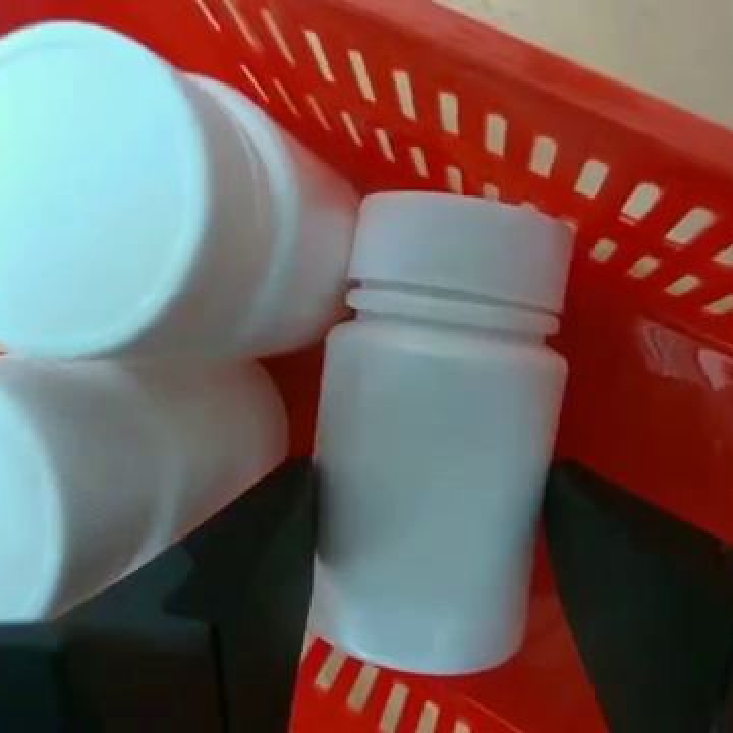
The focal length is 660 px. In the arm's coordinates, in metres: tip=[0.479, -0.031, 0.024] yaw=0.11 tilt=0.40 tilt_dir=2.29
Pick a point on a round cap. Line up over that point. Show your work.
Round cap: at (477, 247)
Where the gripper would land: (433, 487)
Gap right in the image: about 0.009 m
Gap up in the image: about 0.036 m
Image right, in the arm's axes = (cos(yaw), sin(yaw)) = (cos(0.11), sin(0.11)) = (0.994, 0.110)
Image up, in the arm's axes = (-sin(yaw), cos(yaw)) = (-0.110, 0.994)
Move = gap right * image right + gap up * image up = 0.009 * (0.994, 0.110) + 0.036 * (-0.110, 0.994) = (0.005, 0.037) m
Target = tip + move = (0.479, -0.031) + (0.005, 0.037) = (0.484, 0.006) m
Length of the move = sqrt(0.005^2 + 0.037^2) = 0.037 m
Lined up to begin with (within 0.02 m)? 0.037 >= 0.02, so no
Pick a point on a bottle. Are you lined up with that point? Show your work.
Bottle: at (444, 375)
Where the gripper would land: (433, 487)
Gap right in the image: about 0.004 m
Gap up in the image: about 0.019 m
Image right, in the arm's axes = (cos(yaw), sin(yaw)) = (cos(0.11), sin(0.11)) = (0.994, 0.110)
Image up, in the arm's axes = (-sin(yaw), cos(yaw)) = (-0.110, 0.994)
Move = gap right * image right + gap up * image up = 0.004 * (0.994, 0.110) + 0.019 * (-0.110, 0.994) = (0.002, 0.019) m
Target = tip + move = (0.479, -0.031) + (0.002, 0.019) = (0.481, -0.012) m
Length of the move = sqrt(0.002^2 + 0.019^2) = 0.019 m
Lined up (within 0.02 m)? 0.019 < 0.02, so yes
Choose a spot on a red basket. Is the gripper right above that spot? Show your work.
Red basket: at (713, 414)
Where the gripper would land: (433, 487)
Gap right in the image: about 0.054 m
Gap up in the image: about 0.008 m
Image right, in the arm's axes = (cos(yaw), sin(yaw)) = (cos(0.11), sin(0.11)) = (0.994, 0.110)
Image up, in the arm's axes = (-sin(yaw), cos(yaw)) = (-0.110, 0.994)
Move = gap right * image right + gap up * image up = 0.054 * (0.994, 0.110) + 0.008 * (-0.110, 0.994) = (0.053, 0.014) m
Target = tip + move = (0.479, -0.031) + (0.053, 0.014) = (0.532, -0.017) m
Length of the move = sqrt(0.053^2 + 0.014^2) = 0.055 m
Lined up (within 0.02 m)? 0.055 >= 0.02, so no
